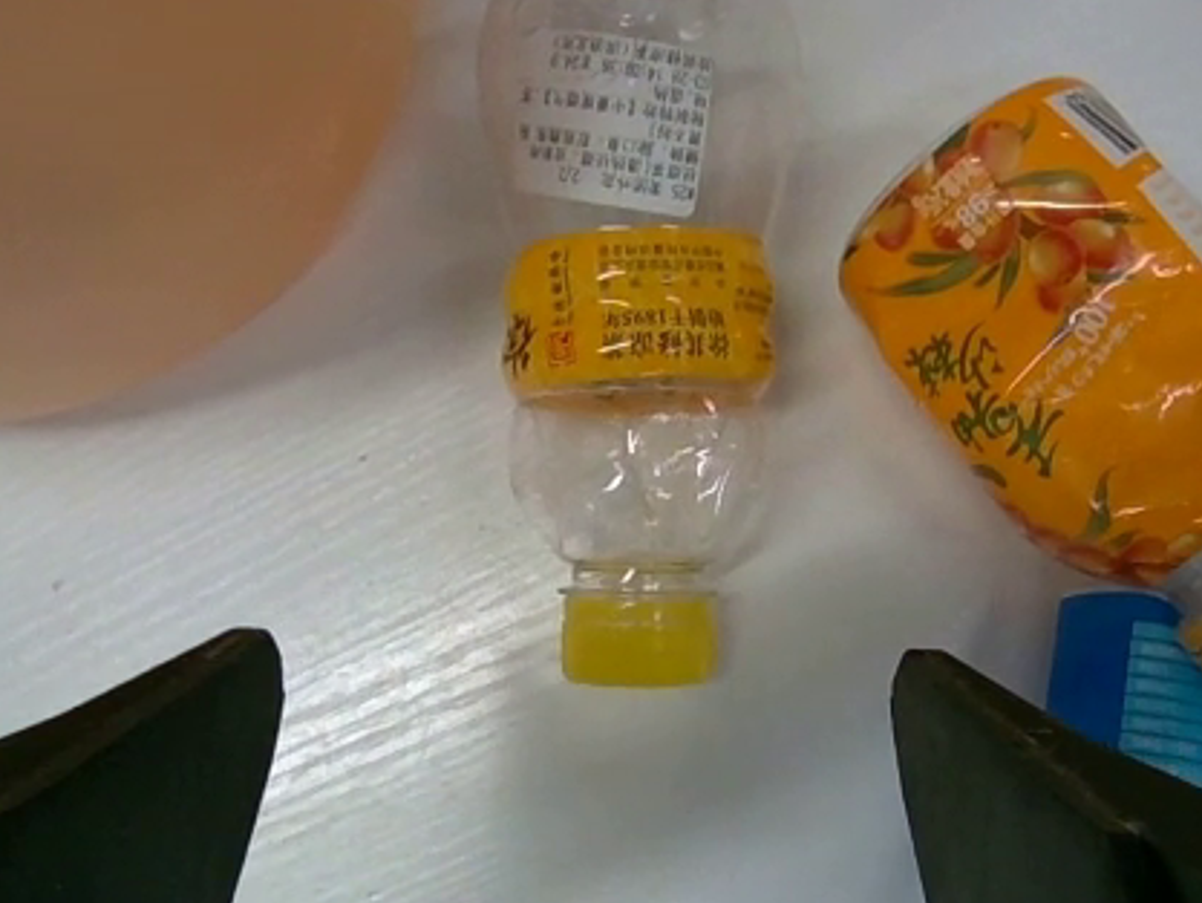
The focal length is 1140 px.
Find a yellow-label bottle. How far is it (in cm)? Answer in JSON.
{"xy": [635, 59], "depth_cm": 21.0}
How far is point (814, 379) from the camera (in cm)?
26.5
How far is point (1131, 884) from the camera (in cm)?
8.0
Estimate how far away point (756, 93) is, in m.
0.23
